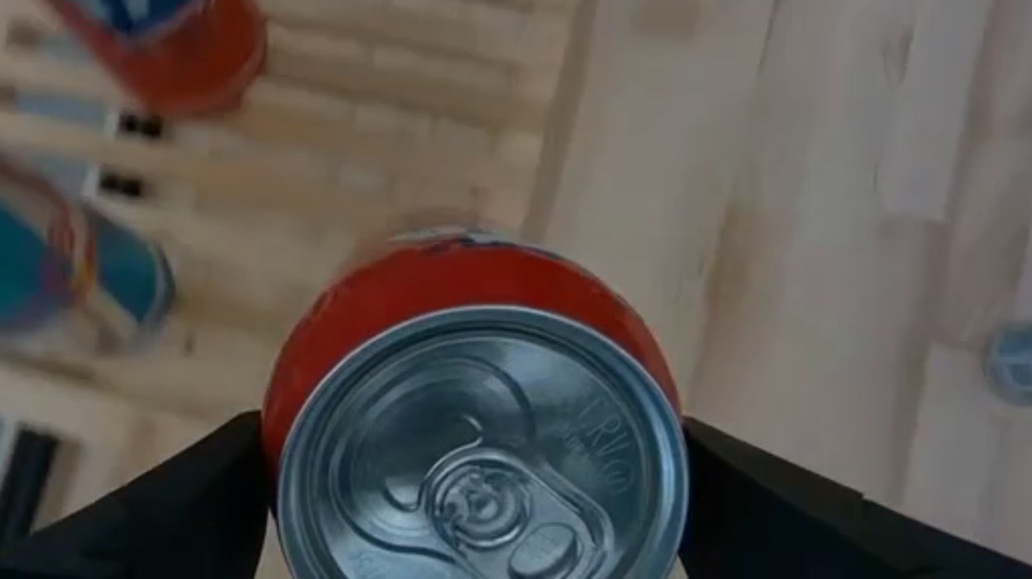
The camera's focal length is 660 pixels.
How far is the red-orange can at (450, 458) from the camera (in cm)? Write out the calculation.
Actual span ≈ 5.3 cm
Opposite edges: (278, 488), (676, 420)
Apparent span = √((676 - 278)² + (488 - 420)²) = 404 px
Distance = focal length × actual span / apparent span = 660 × 5.3 / 404 = 8.7 cm
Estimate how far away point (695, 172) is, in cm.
43.0
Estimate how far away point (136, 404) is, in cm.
25.6
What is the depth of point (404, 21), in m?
0.273
